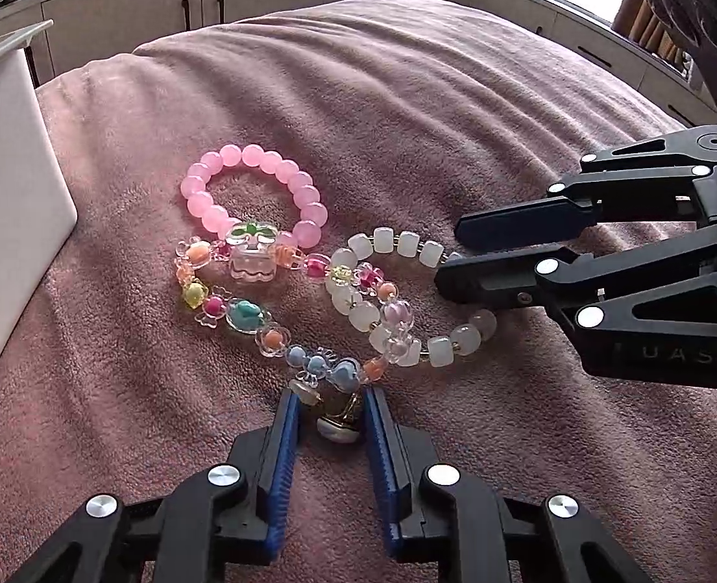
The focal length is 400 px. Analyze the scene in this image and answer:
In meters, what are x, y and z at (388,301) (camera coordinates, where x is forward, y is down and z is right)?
(0.137, 0.003, 0.011)

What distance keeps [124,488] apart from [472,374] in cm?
11.6

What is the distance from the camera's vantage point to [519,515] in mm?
70

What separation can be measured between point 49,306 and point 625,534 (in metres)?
0.232

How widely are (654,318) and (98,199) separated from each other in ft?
0.725

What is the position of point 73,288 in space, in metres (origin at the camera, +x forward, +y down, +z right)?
(0.131, -0.002, -0.114)

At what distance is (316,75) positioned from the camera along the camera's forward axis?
0.796 feet

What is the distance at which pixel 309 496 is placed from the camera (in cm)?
9.9

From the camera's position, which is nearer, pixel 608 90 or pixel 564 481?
pixel 564 481

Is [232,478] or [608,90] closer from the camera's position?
[232,478]

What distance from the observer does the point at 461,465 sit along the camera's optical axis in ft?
0.357

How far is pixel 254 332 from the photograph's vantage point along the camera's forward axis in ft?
0.436

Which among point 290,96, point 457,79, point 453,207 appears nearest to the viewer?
point 453,207

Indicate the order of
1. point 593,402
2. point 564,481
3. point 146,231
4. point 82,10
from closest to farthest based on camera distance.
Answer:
point 564,481
point 593,402
point 146,231
point 82,10

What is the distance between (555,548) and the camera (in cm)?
5.5

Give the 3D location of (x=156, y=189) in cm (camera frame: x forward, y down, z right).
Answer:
(16.9, -5.0, -9.5)

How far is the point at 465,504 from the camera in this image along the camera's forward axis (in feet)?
0.224

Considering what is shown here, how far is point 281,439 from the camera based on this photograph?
9.2cm

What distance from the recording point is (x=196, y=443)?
10.3 centimetres

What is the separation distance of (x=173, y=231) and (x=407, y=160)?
11.7cm

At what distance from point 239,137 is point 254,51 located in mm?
134

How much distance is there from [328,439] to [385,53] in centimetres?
28.6
